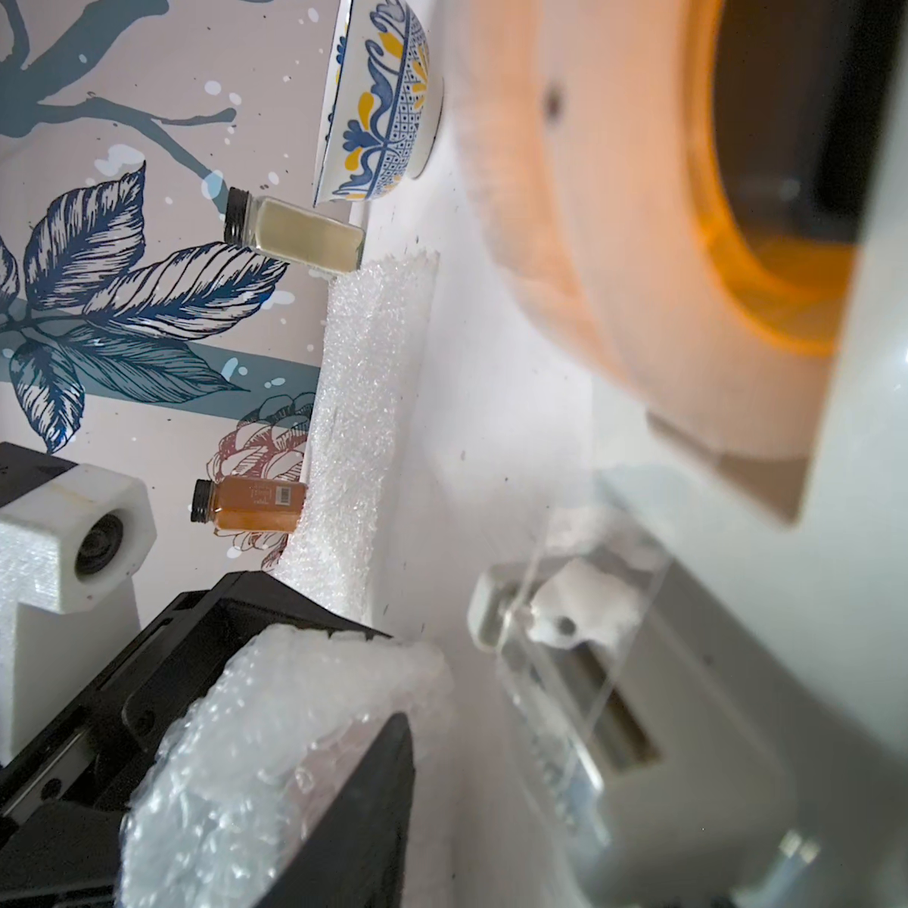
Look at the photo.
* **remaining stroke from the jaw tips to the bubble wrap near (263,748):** 6 millimeters.
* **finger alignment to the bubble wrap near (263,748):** 55 millimeters left, 12 millimeters down.
